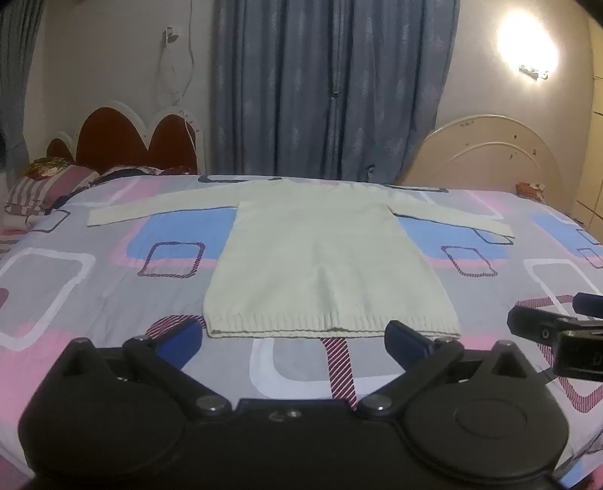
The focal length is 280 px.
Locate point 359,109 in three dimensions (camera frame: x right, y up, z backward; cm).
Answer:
(32.3, 74.4, -139.6)

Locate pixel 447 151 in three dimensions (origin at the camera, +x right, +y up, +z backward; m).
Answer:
(0.929, 0.603, -1.547)

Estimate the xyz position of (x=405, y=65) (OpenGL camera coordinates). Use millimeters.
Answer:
(593, 1022, -1273)

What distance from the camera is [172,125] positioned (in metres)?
1.413

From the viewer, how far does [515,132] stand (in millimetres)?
1445

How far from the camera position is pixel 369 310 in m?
0.355

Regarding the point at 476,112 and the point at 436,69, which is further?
the point at 476,112

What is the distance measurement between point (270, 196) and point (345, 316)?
0.403 m

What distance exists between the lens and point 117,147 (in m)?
1.419

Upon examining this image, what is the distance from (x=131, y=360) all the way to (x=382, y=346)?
0.287m

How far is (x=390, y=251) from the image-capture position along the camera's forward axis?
19.04 inches

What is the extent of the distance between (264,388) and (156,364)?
0.209 meters

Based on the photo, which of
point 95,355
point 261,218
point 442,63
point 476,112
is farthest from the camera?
point 476,112

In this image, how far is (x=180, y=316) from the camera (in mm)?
324

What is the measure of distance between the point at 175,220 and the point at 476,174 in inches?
73.60

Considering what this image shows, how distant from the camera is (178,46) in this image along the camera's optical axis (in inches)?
48.74

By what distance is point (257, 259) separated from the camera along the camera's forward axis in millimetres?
441

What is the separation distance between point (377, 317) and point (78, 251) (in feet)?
1.772

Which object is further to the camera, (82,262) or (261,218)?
(261,218)

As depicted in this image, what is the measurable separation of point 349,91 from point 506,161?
4.081 ft

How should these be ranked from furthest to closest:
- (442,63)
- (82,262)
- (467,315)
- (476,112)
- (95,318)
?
(476,112) → (442,63) → (82,262) → (467,315) → (95,318)

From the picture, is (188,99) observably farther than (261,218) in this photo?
Yes

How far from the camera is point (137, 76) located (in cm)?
128.0
